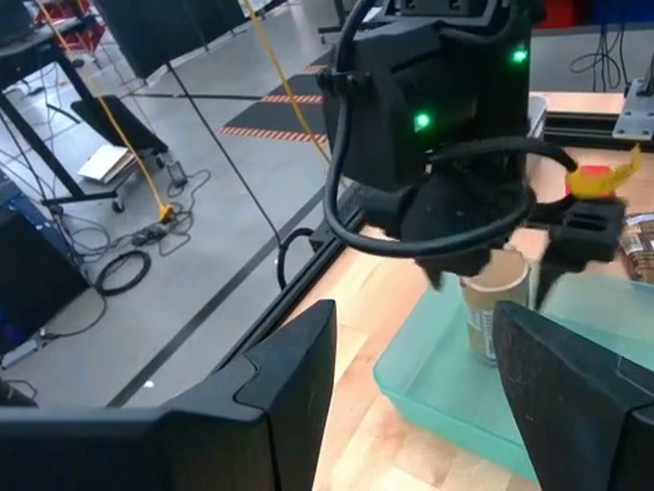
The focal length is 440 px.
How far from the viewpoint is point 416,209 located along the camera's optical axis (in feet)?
0.89

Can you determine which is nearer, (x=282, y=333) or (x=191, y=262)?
(x=282, y=333)

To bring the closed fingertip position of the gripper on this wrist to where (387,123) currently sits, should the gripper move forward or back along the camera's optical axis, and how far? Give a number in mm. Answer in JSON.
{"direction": "forward", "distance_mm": 92}

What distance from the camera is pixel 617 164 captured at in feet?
1.89

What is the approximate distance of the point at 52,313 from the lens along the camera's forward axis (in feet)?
7.23

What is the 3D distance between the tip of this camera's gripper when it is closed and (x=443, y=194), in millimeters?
170

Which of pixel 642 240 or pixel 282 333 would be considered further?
pixel 642 240

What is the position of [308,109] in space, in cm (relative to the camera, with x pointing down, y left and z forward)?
(-96.0, 12.2, 316.3)

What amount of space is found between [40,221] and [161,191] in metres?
0.78

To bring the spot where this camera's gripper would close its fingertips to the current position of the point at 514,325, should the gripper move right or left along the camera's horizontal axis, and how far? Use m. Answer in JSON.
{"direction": "right", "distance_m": 0.018}

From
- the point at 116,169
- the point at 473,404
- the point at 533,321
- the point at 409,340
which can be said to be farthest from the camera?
the point at 116,169

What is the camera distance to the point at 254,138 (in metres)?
3.10

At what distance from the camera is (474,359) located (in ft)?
1.40

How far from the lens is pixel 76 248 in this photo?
8.580 ft

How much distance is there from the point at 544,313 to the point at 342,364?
8.64 inches

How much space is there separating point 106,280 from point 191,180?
0.85 metres

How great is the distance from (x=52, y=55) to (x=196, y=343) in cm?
188.3

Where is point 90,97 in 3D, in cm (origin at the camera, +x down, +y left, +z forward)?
(-88.6, 140.5, 279.2)

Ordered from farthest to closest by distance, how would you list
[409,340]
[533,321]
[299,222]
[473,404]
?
[299,222] > [409,340] > [473,404] > [533,321]

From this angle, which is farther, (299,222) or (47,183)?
(47,183)

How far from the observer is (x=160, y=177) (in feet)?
9.95

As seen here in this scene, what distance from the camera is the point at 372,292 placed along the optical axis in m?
0.54

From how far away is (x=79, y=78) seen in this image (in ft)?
8.95

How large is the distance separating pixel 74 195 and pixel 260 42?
290.8 centimetres

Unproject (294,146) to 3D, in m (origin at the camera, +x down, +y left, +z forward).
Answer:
(-0.621, 0.194, 2.820)

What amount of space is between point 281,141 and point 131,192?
1.01 m

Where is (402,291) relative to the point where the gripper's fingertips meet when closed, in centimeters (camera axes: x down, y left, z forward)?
(3.5, -7.0, 41.9)
